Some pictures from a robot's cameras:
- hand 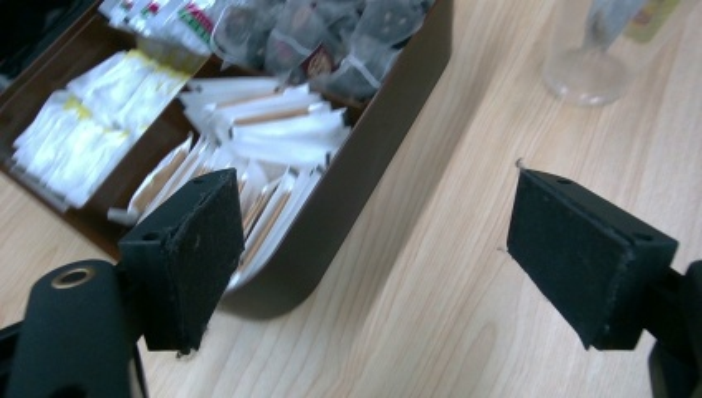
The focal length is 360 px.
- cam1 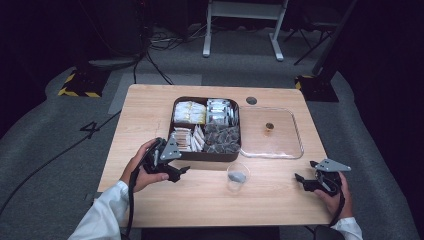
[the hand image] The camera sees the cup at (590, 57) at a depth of nineteen centimetres.
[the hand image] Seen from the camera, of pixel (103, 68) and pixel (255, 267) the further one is pixel (103, 68).
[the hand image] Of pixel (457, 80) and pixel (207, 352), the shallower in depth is pixel (207, 352).
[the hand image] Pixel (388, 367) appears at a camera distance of eighteen centimetres.
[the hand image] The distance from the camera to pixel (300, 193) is seventeen centimetres.
